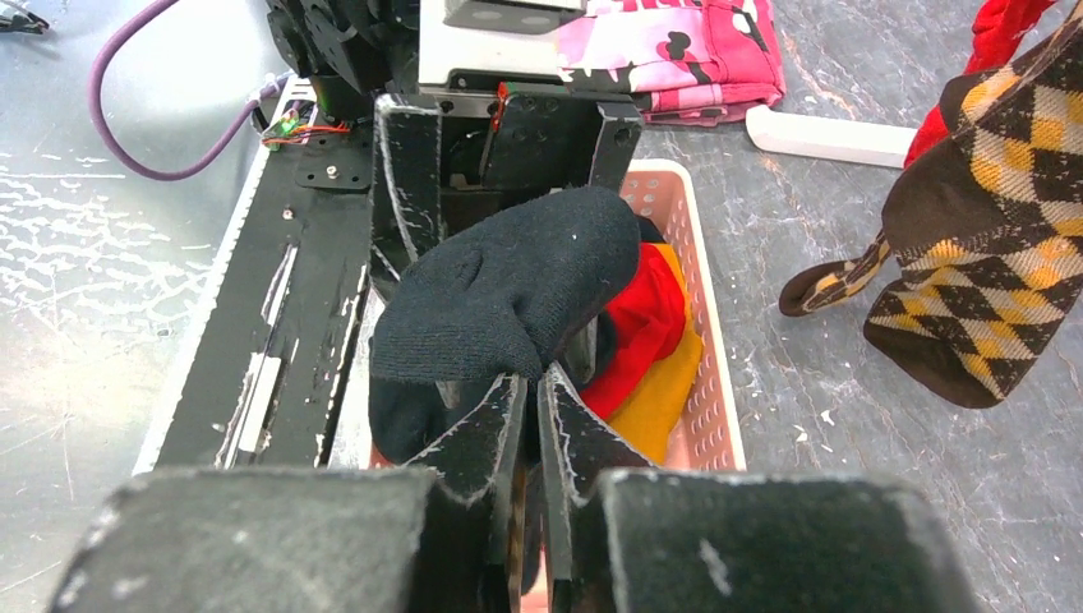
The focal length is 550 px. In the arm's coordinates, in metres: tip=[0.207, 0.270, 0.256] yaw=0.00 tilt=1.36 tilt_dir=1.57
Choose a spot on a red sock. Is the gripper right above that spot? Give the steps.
Red sock: pixel (998, 28)
Spot straight below the gripper: (532, 370)
Error right in the picture ≈ 0.250 m
Error up in the picture ≈ 0.216 m
Picture right, in the arm's axes = (cos(yaw), sin(yaw)) = (cos(0.00), sin(0.00)) = (1.000, 0.000)
Picture up, in the arm's axes = (-sin(yaw), cos(yaw)) = (0.000, 1.000)
Move = error right × picture right + error up × picture up = 0.250 × (1.000, 0.000) + 0.216 × (0.000, 1.000) = (0.250, 0.216) m
Target = tip + move = (0.207, 0.270) + (0.250, 0.216) = (0.457, 0.486) m
Length of the move = √(0.250² + 0.216²) = 0.330 m
Lined up (within 0.02 m)? 0.330 ≥ 0.02, so no
